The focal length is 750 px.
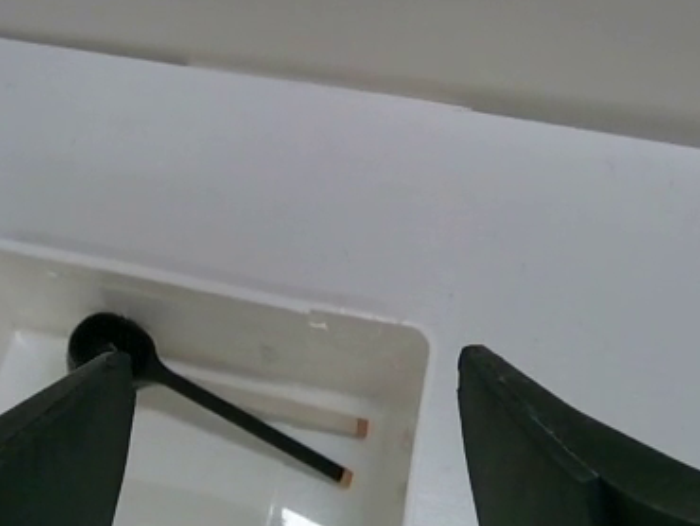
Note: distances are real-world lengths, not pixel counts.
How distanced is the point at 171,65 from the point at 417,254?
0.250m

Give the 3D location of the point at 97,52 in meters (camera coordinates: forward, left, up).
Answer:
(0.588, 0.202, 0.168)

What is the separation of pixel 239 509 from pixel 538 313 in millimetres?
228

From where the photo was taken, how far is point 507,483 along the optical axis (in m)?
0.110

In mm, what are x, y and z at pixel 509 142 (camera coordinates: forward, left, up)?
(567, -120, 90)

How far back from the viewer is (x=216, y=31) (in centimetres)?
55.3

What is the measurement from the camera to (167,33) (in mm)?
562

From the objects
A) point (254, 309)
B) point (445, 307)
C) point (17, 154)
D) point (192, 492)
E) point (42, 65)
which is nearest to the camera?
point (254, 309)

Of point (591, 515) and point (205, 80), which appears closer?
point (591, 515)

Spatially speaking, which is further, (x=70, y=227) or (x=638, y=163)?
(x=638, y=163)

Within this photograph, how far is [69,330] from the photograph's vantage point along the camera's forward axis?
1.487 feet

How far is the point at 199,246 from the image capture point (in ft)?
1.656

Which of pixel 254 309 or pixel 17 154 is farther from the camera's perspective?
pixel 17 154

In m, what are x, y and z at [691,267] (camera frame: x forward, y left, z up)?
(0.522, -0.235, -0.003)

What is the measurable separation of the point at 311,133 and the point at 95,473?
18.07 inches

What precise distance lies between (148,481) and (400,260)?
214 mm

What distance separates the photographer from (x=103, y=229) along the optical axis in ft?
1.662

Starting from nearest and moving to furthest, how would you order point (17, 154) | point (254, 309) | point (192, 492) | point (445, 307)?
point (254, 309) < point (192, 492) < point (445, 307) < point (17, 154)

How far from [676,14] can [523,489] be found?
0.467 m

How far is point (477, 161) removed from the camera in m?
0.556

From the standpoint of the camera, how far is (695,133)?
579 millimetres

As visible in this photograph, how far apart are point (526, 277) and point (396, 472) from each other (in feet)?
0.570

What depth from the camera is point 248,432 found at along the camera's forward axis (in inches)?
17.27
